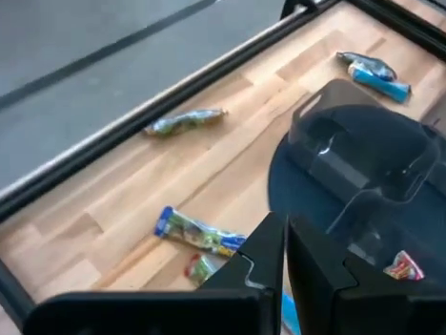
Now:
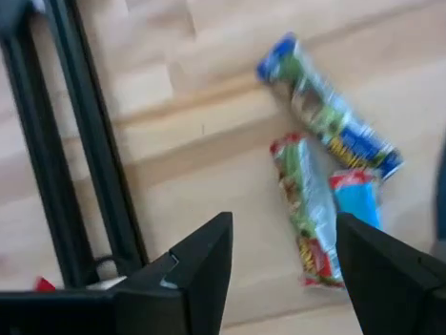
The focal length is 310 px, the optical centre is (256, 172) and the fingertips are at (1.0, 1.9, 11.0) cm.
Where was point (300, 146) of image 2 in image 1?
[203, 259]
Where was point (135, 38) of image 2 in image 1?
[55, 252]
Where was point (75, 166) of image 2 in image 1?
out of view
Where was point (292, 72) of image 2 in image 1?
[178, 223]
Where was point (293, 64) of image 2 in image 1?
[177, 219]
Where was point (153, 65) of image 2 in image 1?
[77, 263]
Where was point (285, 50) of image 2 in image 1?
[168, 214]
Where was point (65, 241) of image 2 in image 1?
out of view
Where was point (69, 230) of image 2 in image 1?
out of view
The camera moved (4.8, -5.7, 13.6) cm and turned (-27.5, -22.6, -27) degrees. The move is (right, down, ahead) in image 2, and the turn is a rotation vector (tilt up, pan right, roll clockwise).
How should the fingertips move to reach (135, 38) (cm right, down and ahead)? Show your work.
Match in image 1: (55, 252)
Lens distortion: small
Without the rotation = (55, 252) rotated by (27.5, 22.6, 27) degrees = (213, 39)
Parallax in x = 213 − 135 = 78 px
Pixels from centre = 213 − 256 = -43 px
Depth = (focal length × move right − pixels from centre × move ahead) ÷ parallax = (310 × 4.8 − (-43) × 13.6) ÷ 78 = (1488 − (-584.8)) ÷ 78 = 2072.8 ÷ 78 = 26.6 cm
Right of the camera = (x − centre x) × depth ÷ focal length = (135 − 256) × 26.6 ÷ 310 = -10.4 cm
Down from the camera = (y − centre y) × depth ÷ focal length = (38 − 172) × 26.6 ÷ 310 = -11.5 cm
From the fingertips = (right, down, depth) − fingertips = (-10.4, -11.5, 26.6) − (1.0, 1.9, 11.0) = (-11.4, -13.4, 15.6) cm
Would closing now pinch that exact spot? no
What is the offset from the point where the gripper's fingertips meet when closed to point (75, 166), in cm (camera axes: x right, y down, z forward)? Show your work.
Match in image 1: out of view, so can't triangulate
Depth by eye ≈ 27.6 cm
Right of the camera = (x − centre x) × depth ÷ focal length = (75 − 256) × 27.6 ÷ 310 = -16.1 cm
Down from the camera = (y − centre y) × depth ÷ focal length = (166 − 172) × 27.6 ÷ 310 = -0.5 cm
From the fingertips = (right, down, depth) − fingertips = (-16.1, -0.5, 27.6) − (1.0, 1.9, 11.0) = (-17.1, -2.4, 16.6) cm
Would closing now pinch that exact spot? no
